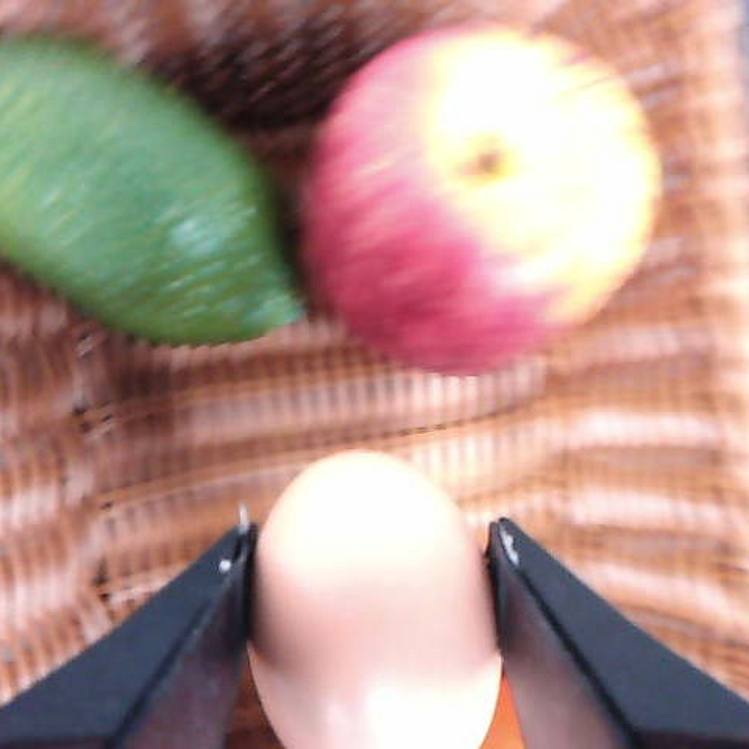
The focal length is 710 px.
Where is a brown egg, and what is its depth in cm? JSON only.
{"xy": [375, 648], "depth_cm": 10.7}
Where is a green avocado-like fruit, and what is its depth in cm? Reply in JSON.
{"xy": [97, 180], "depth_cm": 13.6}
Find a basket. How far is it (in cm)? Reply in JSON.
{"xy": [55, 459], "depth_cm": 17.9}
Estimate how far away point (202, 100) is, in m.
0.171
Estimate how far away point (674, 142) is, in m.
0.160
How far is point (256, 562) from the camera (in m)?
0.118
